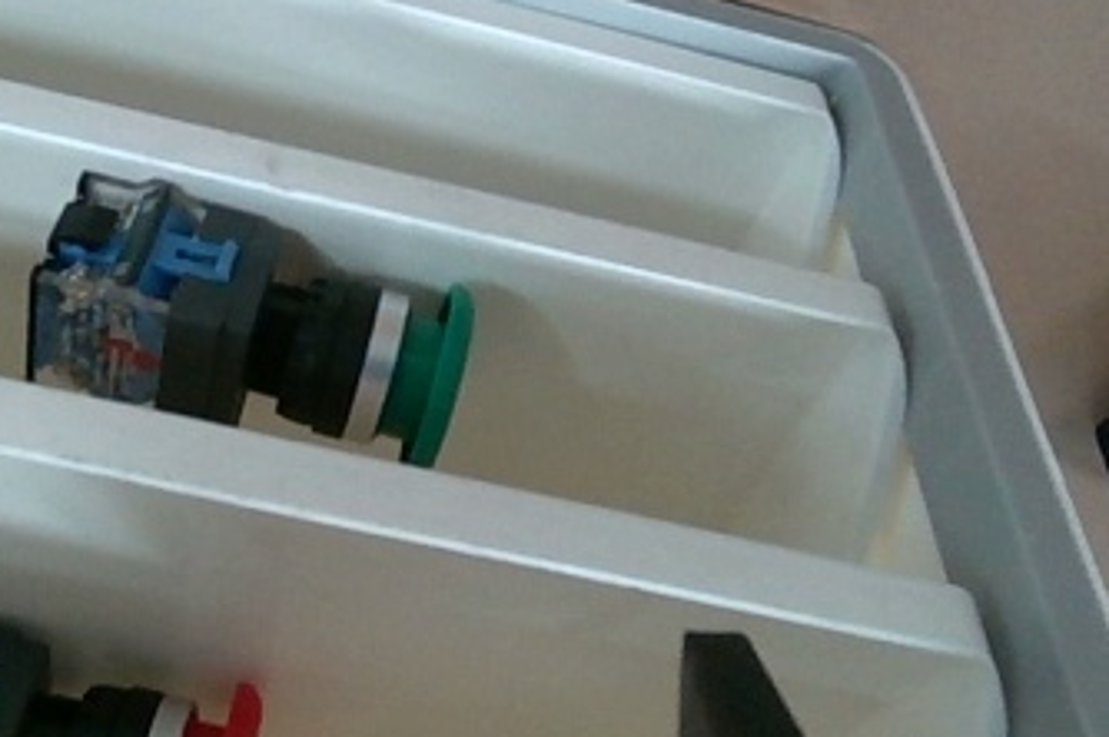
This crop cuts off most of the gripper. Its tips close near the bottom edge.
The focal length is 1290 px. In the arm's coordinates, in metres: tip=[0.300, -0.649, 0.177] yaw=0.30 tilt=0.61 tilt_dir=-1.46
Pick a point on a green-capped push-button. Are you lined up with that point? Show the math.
Green-capped push-button: at (244, 343)
Where the gripper would land if it went straight down: (336, 527)
Gap right in the image ≈ -0.022 m
Gap up in the image ≈ -0.008 m (measured in the arm's xy plane; from this camera angle, the point appears above the landing spot)
Image right, in the arm's axes = (cos(yaw), sin(yaw)) = (cos(0.30), sin(0.30)) = (0.955, 0.296)
Image up, in the arm's axes = (-sin(yaw), cos(yaw)) = (-0.296, 0.955)
Move = gap right * image right + gap up * image up = -0.022 * (0.955, 0.296) + (-0.008) * (-0.296, 0.955) = (-0.019, -0.014) m
New position = tip + move = (0.300, -0.649) + (-0.019, -0.014) = (0.281, -0.663) m
Distance to move = sqrt((-0.019)^2 + (-0.014)^2) = 0.024 m
Lined up (within 0.02 m)? 0.024 >= 0.02, so no
